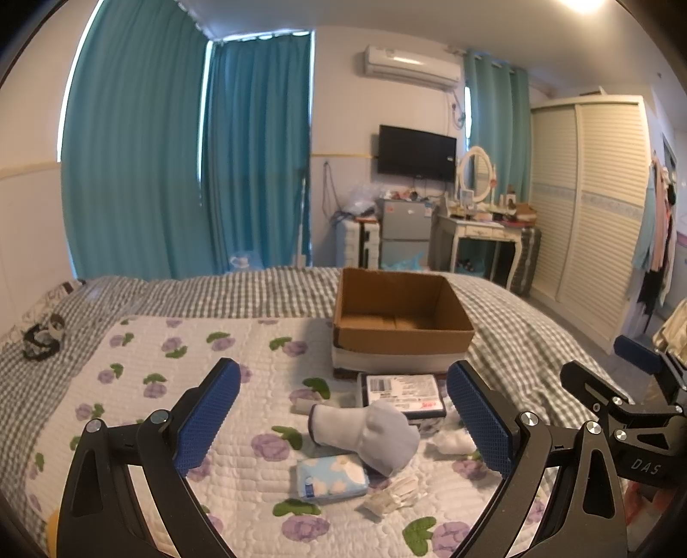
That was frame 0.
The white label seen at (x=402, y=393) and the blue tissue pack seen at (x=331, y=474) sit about 5.7 inches from each other.
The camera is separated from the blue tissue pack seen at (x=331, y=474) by 9.0 inches.
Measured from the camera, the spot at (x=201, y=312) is 21.4 inches away.
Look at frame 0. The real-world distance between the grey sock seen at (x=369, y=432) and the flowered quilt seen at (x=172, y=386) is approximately 12.6 inches.
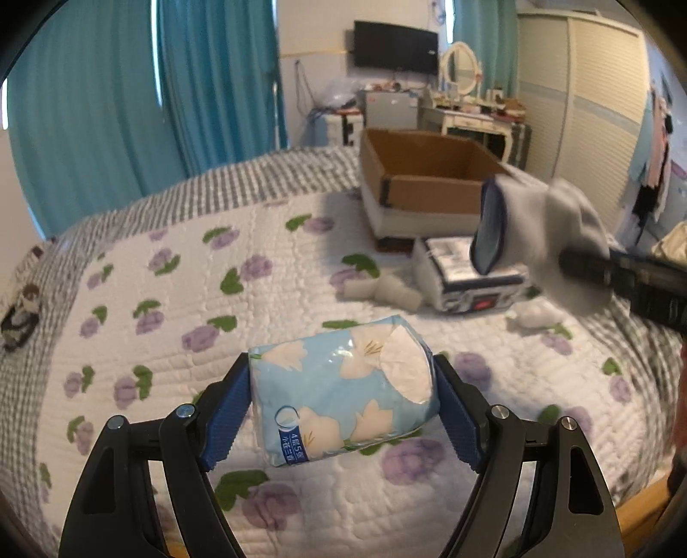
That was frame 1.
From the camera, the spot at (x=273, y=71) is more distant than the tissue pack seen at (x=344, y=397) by 54.2 inches.
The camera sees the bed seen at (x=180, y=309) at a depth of 10.7 inches.
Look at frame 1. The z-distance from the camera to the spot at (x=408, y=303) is 10.5 inches.
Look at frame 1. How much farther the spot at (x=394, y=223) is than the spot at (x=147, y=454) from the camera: 9.5 inches.
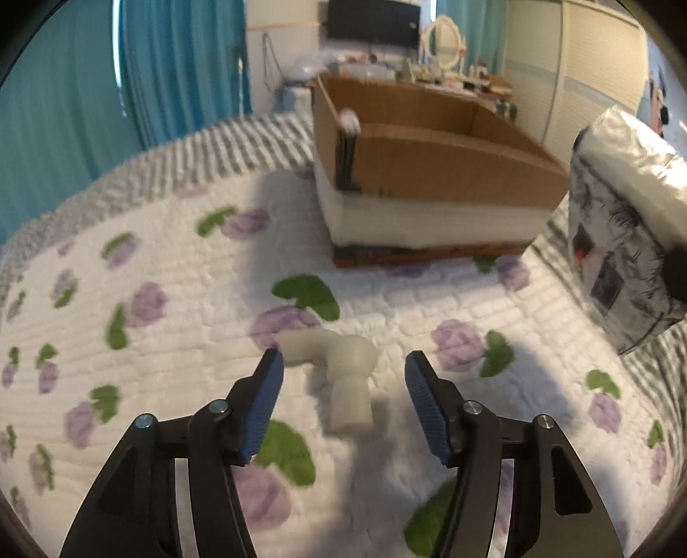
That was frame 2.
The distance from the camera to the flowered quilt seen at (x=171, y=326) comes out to 6.1 inches.
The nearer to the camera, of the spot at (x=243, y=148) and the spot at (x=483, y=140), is the spot at (x=483, y=140).
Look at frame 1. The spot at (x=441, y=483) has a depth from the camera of 5.5 inches.
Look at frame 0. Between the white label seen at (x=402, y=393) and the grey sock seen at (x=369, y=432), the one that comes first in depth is the grey sock.
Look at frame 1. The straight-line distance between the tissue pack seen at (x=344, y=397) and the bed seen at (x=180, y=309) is 10.4 inches.
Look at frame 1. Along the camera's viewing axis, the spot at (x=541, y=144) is 67.7 inches out.
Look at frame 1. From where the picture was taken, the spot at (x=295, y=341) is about 4.1 inches away.
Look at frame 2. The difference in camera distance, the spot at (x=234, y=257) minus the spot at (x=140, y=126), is -40.0 inches.
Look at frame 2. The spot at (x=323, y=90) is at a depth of 6.4 inches.
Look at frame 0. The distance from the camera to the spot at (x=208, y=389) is 3.2 inches.
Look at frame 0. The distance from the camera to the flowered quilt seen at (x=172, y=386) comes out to 13.6 inches.
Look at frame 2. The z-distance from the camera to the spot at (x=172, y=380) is 5.2 inches.
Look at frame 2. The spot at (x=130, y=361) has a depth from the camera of 5.3 inches.
